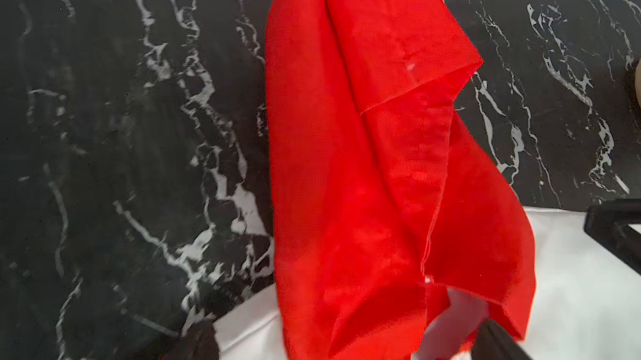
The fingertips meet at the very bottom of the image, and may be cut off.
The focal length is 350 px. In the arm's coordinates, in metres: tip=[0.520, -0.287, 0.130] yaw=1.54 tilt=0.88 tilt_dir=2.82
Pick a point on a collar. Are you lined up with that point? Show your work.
Collar: pixel (325, 308)
Going straight down, the gripper lands at: (295, 315)
Error right in the picture ≈ 0.015 m
Error up in the picture ≈ 0.002 m
Picture right, in the arm's axes = (cos(yaw), sin(yaw)) = (cos(1.54), sin(1.54)) = (0.031, 1.000)
Picture up, in the arm's axes = (-sin(yaw), cos(yaw)) = (-1.000, 0.031)
Move = error right * picture right + error up * picture up = 0.015 * (0.031, 1.000) + 0.002 * (-1.000, 0.031) = (-0.002, 0.015) m
New position = tip + move = (0.520, -0.287) + (-0.002, 0.015) = (0.518, -0.272) m
Distance to move = sqrt((-0.002)^2 + 0.015^2) = 0.015 m
Lined up (within 0.02 m)? 0.015 < 0.02, so yes
